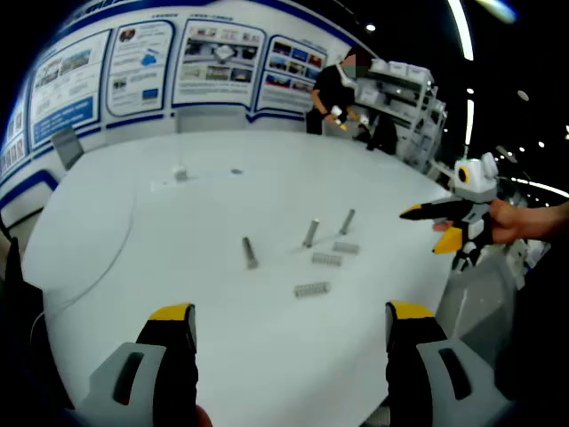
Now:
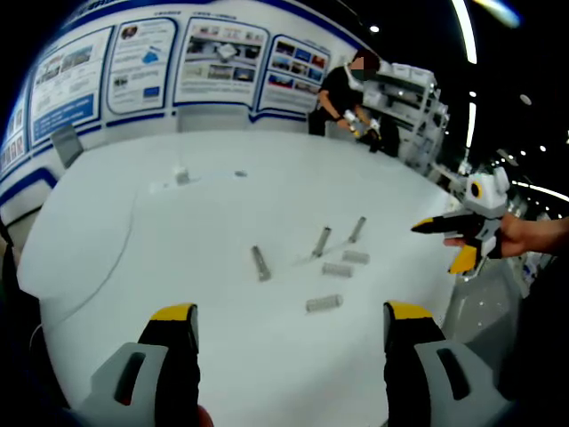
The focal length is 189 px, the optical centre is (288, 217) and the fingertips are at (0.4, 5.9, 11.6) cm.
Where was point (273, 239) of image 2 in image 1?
[264, 232]
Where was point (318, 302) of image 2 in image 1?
[307, 288]
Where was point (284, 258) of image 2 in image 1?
[274, 248]
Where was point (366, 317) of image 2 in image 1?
[355, 304]
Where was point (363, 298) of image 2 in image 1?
[353, 287]
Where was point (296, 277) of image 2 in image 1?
[285, 266]
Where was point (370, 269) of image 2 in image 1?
[360, 260]
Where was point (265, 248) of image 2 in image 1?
[255, 239]
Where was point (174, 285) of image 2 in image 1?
[171, 277]
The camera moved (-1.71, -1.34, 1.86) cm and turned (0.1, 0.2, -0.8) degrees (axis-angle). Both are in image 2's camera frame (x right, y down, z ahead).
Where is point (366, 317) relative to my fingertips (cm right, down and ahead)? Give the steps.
Same point in image 1: (355, 304)
Lens distortion: too large to triangulate
Depth ≈ 23.4 cm
Right of the camera ≈ 11.6 cm
Down from the camera ≈ 14.7 cm
Offset = (right, down, depth) − fingertips = (11.6, 14.7, 23.4) − (0.4, 5.9, 11.6) = (11.2, 8.8, 11.8) cm
Between the fingers? no
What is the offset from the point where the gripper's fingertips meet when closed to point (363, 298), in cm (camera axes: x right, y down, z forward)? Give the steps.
Same point in image 1: (353, 287)
Lens distortion: too large to triangulate
Depth ≈ 26.1 cm
Right of the camera ≈ 11.8 cm
Down from the camera ≈ 12.7 cm
Offset = (right, down, depth) − fingertips = (11.8, 12.7, 26.1) − (0.4, 5.9, 11.6) = (11.4, 6.8, 14.5) cm
Between the fingers? no
